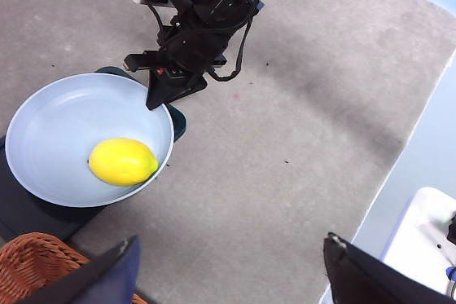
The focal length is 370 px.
**Is the lemon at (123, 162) narrower than a width of 10 centimeters? Reply YES or NO.**
YES.

**Given the lemon, is the wicker basket at (34, 260) down or up from it in the picture?**
down

**The lemon is the target. Which way does the wicker basket at (34, 260) have to move in the image to reach it, right or left?**
right

